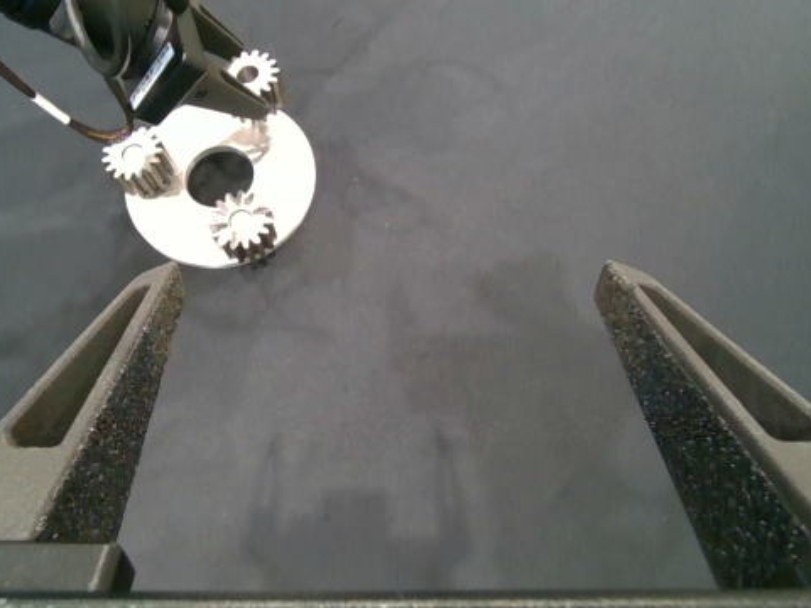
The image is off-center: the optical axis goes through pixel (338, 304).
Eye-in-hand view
Relative to the camera, what is the 3D location of the white disc? Give three values in inches along the axes x forward, y left, z up.
Answer: (16.3, 4.1, 5.1)
Assuming the axes x forward, y left, z up, what is the location of the gear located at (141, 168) in inches relative to the camera?
Answer: (14.7, 5.3, 3.7)
